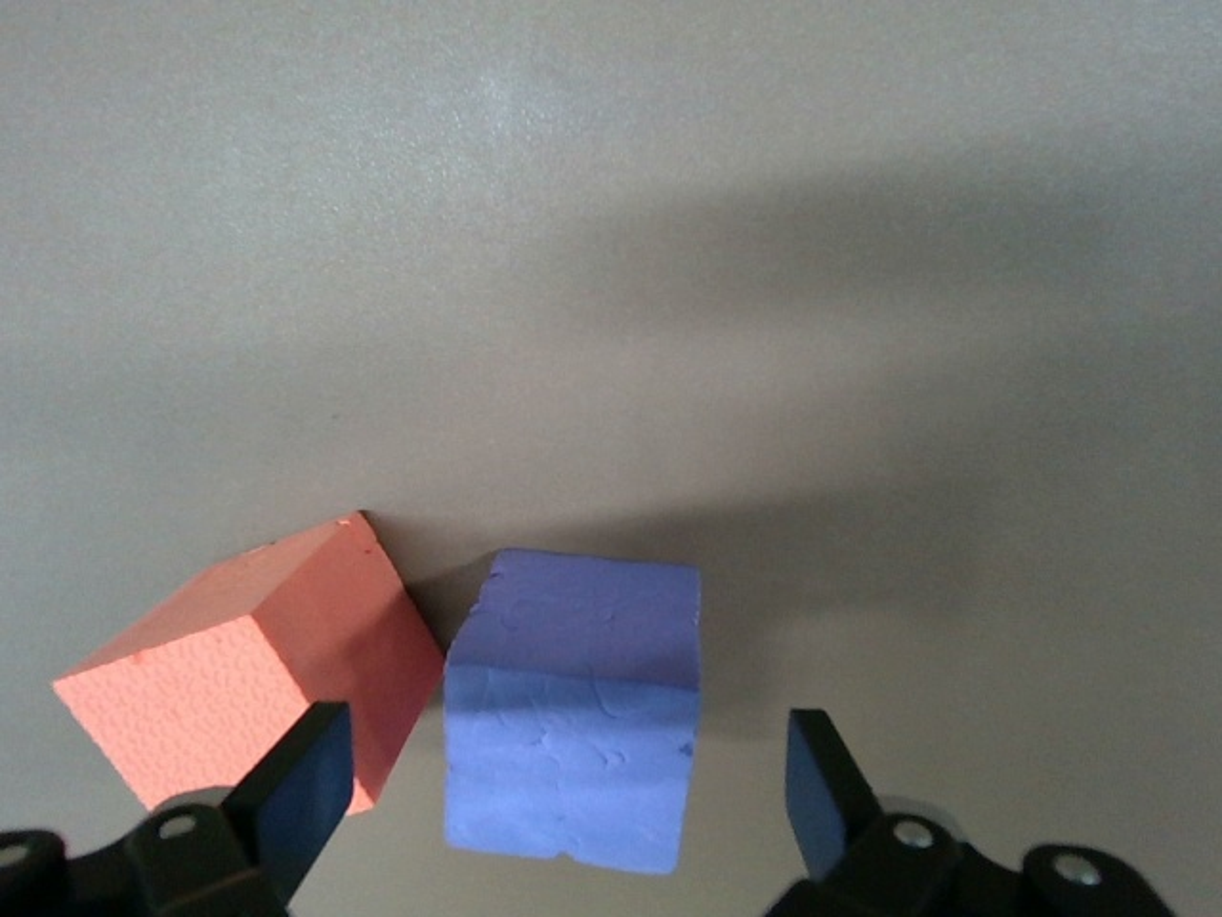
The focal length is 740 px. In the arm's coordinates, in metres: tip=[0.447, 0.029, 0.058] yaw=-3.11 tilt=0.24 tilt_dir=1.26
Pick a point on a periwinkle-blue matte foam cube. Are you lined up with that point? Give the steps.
Periwinkle-blue matte foam cube: pixel (575, 654)
Going straight down, the gripper lands at: (576, 718)
Gap right in the picture ≈ -0.001 m
Gap up in the picture ≈ 0.012 m
Picture right, in the arm's axes = (cos(yaw), sin(yaw)) = (cos(-3.11), sin(-3.11)) = (-1.000, -0.032)
Picture up, in the arm's axes = (-sin(yaw), cos(yaw)) = (0.032, -1.000)
Move = gap right × picture right + gap up × picture up = -0.001 × (-1.000, -0.032) + 0.012 × (0.032, -1.000) = (0.001, -0.012) m
New position = tip + move = (0.447, 0.029) + (0.001, -0.012) = (0.448, 0.017) m
Distance to move = √(0.001² + (-0.012)²) = 0.012 m
Lined up (within 0.02 m)? 0.012 < 0.02, so yes
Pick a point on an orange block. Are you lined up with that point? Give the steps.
Orange block: pixel (308, 619)
Going straight down, the gripper lands at: (576, 718)
Gap right in the picture ≈ -0.068 m
Gap up in the picture ≈ 0.018 m
Picture right, in the arm's axes = (cos(yaw), sin(yaw)) = (cos(-3.11), sin(-3.11)) = (-1.000, -0.032)
Picture up, in the arm's axes = (-sin(yaw), cos(yaw)) = (0.032, -1.000)
Move = gap right × picture right + gap up × picture up = -0.068 × (-1.000, -0.032) + 0.018 × (0.032, -1.000) = (0.069, -0.016) m
New position = tip + move = (0.447, 0.029) + (0.069, -0.016) = (0.516, 0.013) m
Distance to move = √(0.069² + (-0.016)²) = 0.071 m
Lined up (within 0.02 m)? 0.071 ≥ 0.02, so no
